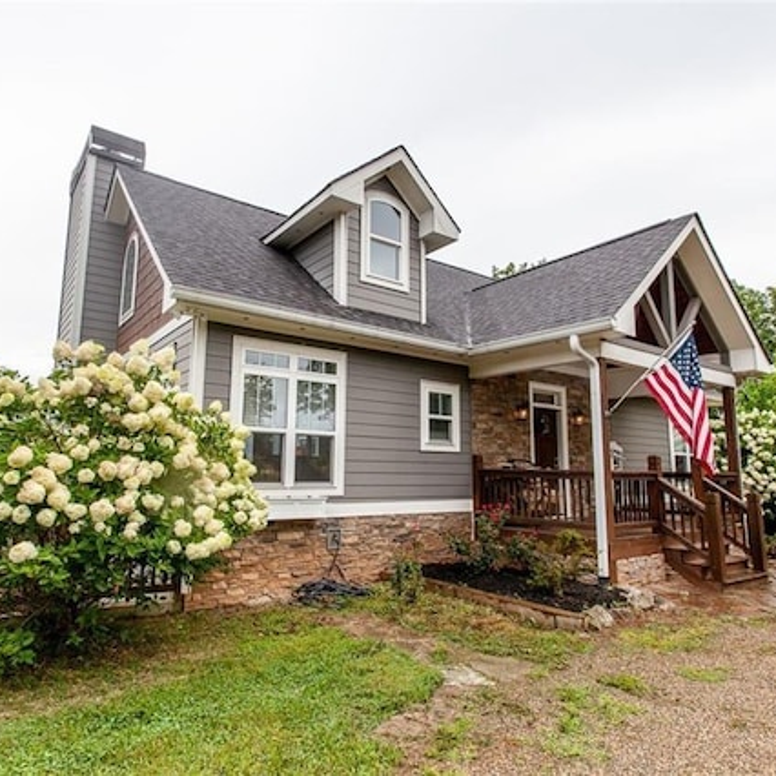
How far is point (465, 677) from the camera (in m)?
4.164
